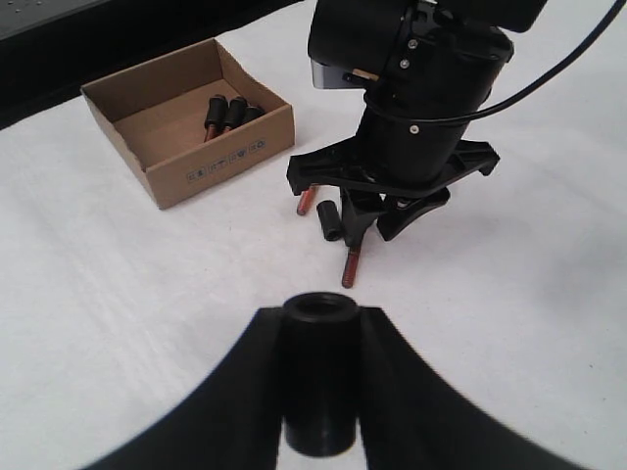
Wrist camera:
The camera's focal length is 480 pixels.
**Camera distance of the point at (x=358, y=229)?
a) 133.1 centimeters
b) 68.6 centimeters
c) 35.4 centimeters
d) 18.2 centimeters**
c

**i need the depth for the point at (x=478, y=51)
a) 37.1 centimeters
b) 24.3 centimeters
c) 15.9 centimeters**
b

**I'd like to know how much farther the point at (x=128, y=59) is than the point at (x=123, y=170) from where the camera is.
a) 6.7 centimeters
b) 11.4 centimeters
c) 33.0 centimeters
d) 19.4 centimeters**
b

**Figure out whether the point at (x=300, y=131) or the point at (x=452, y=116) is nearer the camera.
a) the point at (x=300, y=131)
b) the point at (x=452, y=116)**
b

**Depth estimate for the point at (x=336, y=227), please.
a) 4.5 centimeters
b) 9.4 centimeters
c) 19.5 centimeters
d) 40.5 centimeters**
d

